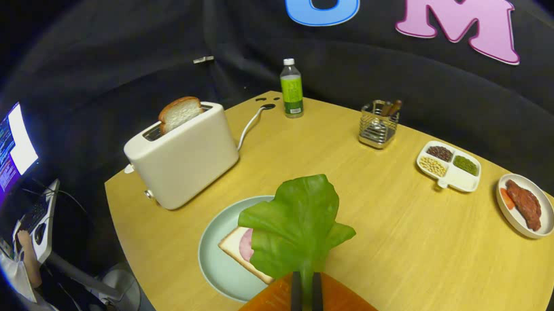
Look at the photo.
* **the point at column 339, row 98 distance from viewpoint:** 0.753 m
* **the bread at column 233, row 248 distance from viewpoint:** 0.287 m
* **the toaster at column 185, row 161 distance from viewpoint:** 0.411 m
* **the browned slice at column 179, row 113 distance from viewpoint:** 0.398 m
